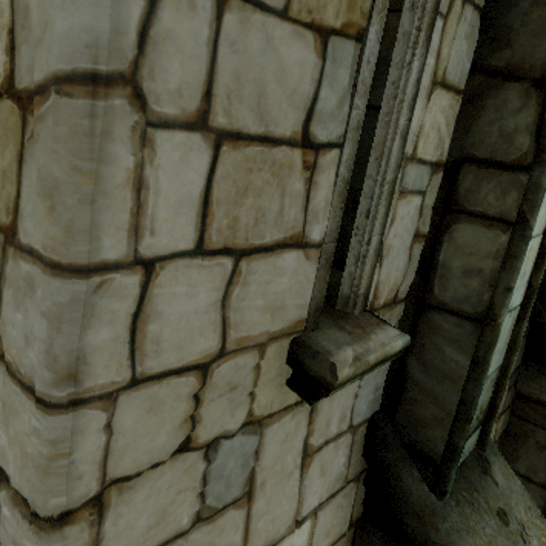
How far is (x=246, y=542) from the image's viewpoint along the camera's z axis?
1.62 m

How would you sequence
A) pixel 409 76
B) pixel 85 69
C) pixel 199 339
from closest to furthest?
1. pixel 85 69
2. pixel 199 339
3. pixel 409 76

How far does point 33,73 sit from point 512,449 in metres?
5.22

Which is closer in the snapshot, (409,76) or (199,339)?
(199,339)

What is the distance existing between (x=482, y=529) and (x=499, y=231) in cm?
126

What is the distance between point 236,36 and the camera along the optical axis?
911 millimetres

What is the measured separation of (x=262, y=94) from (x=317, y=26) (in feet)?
0.73

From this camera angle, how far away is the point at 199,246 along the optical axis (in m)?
1.02

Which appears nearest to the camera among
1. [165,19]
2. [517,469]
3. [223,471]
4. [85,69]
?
[85,69]

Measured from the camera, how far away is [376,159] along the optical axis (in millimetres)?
1610

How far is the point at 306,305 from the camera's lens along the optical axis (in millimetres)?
1462

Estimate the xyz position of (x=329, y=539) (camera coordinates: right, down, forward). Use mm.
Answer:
(204, 1074, 2166)

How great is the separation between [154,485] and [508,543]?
1844 millimetres

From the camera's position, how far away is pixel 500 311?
1.99 meters

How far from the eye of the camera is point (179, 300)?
40.2 inches

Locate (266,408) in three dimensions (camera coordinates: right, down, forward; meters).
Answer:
(-0.03, 0.39, 1.48)

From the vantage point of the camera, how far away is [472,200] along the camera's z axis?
195 centimetres

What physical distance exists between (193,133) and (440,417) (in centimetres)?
167

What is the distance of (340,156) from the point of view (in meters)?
1.36

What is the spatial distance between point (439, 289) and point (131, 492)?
4.65ft

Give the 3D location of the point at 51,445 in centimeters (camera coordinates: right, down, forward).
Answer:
(-42, 32, 89)

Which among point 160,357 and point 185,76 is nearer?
point 185,76

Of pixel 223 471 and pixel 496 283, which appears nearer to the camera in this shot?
pixel 223 471
